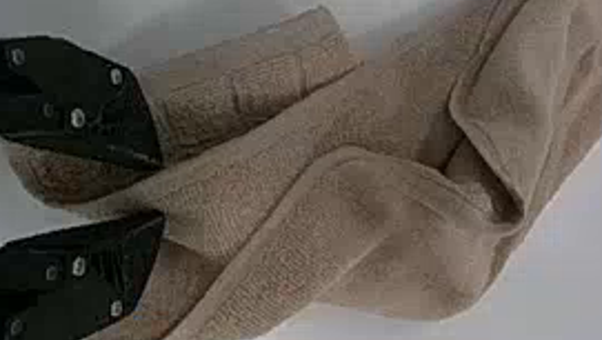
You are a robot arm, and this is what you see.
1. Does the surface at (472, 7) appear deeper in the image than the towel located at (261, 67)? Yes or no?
yes
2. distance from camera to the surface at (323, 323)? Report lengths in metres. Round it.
0.27 metres
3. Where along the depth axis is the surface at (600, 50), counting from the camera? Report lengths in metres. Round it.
0.30 metres
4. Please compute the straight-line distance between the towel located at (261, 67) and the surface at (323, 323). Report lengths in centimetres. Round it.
15 centimetres
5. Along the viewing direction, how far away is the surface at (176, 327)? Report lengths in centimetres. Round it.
22 centimetres
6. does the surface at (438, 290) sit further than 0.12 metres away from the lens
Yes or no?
yes
